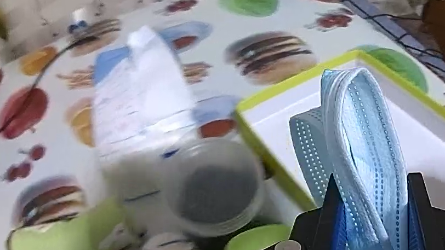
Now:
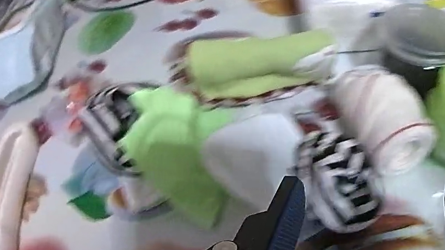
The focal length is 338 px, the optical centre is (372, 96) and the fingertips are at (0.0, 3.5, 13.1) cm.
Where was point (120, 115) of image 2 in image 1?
out of view
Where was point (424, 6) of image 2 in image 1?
[211, 138]
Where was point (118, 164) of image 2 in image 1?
out of view
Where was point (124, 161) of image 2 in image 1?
out of view
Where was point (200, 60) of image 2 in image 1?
out of view
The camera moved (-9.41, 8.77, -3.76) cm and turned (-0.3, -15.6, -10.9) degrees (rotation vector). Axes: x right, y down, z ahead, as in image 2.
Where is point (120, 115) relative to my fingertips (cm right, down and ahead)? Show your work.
Same point in image 1: out of view, so can't triangulate
Estimated depth: about 16.5 cm
Right of the camera: about -15.4 cm
Down from the camera: about 1.2 cm
Offset = (right, down, depth) - fingertips = (-15.4, 1.2, 16.5) - (0.0, 3.5, 13.1) = (-15.4, -2.3, 3.4) cm
Between the fingers? no
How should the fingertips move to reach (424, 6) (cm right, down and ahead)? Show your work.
Same point in image 1: (211, 138)
Lens distortion: too large to triangulate
Estimated depth: about 26.8 cm
Right of the camera: about 4.3 cm
Down from the camera: about -7.4 cm
Offset = (right, down, depth) - fingertips = (4.3, -7.4, 26.8) - (0.0, 3.5, 13.1) = (4.3, -10.9, 13.7) cm
Between the fingers? no
